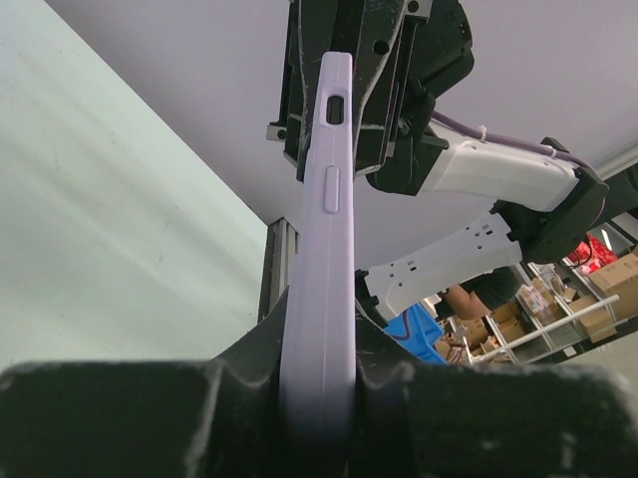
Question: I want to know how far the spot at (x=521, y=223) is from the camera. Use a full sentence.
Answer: Looking through the camera, the spot at (x=521, y=223) is about 46.8 cm away.

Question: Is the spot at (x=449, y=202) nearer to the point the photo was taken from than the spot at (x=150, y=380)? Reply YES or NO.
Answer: NO

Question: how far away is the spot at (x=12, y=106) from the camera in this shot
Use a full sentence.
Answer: The estimated depth of the spot at (x=12, y=106) from the camera is 37.7 cm.

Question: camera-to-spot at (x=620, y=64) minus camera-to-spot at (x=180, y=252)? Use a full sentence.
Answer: The depth gap between the spot at (x=180, y=252) and the farther spot at (x=620, y=64) is 19.8 cm.

